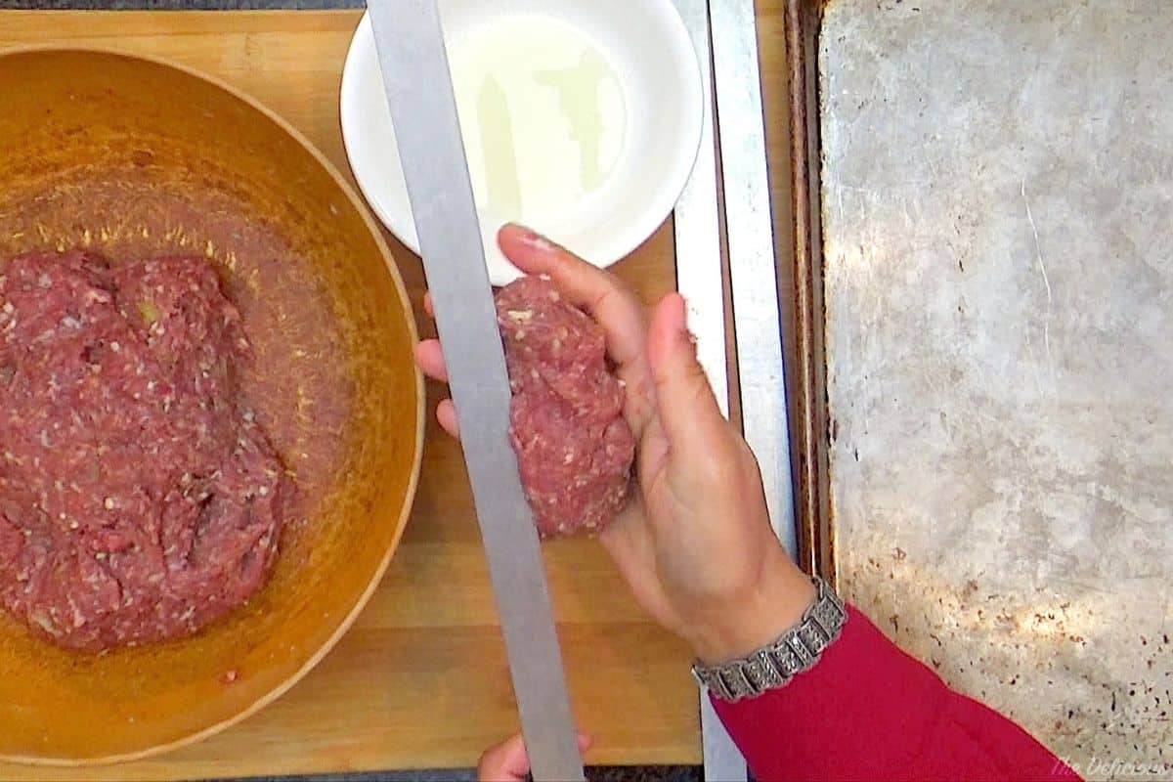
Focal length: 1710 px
- From the image, estimate how long the raw ground meat at (564, 411) really is.
- 4 in
- What's the camera depth reading for the raw ground meat at (564, 411)?
- 25 in
